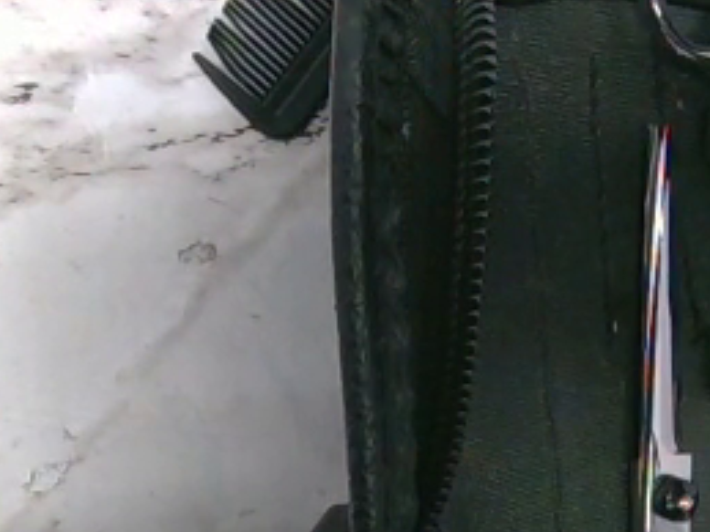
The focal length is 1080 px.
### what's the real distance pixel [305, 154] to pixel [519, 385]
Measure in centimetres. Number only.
5.6

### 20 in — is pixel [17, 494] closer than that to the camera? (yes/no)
yes

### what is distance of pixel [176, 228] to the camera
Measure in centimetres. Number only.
17.9

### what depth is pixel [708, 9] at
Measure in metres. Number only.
0.206

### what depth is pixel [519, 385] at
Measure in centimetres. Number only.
19.6

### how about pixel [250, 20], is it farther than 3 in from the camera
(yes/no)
yes

